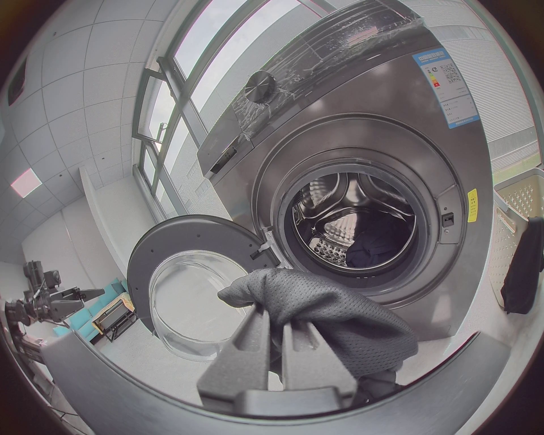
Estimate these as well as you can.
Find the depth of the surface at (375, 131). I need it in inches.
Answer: 6.5 inches
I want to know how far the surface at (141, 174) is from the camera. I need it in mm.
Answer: 2895 millimeters
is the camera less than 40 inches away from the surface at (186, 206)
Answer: No
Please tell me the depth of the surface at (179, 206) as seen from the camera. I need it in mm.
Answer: 2307 millimeters
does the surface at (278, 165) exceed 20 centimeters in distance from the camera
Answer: Yes
